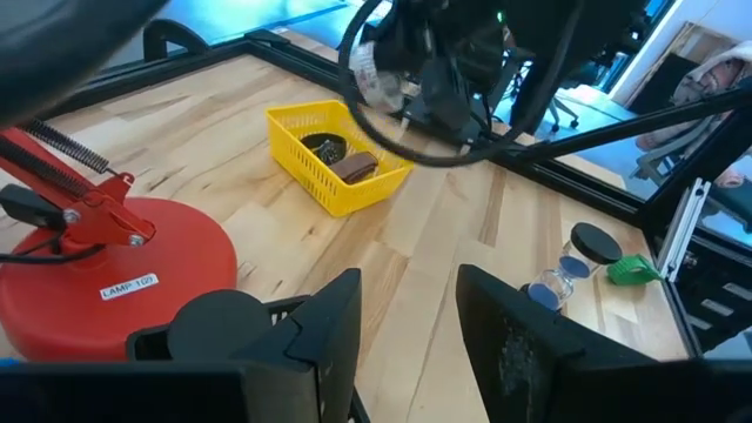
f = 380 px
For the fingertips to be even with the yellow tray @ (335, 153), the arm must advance 36.5 cm.
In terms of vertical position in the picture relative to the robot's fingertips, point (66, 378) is further down.
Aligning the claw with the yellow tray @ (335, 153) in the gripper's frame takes 6.4 cm to the left and 3.2 cm down.
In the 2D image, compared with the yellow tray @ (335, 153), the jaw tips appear lower.
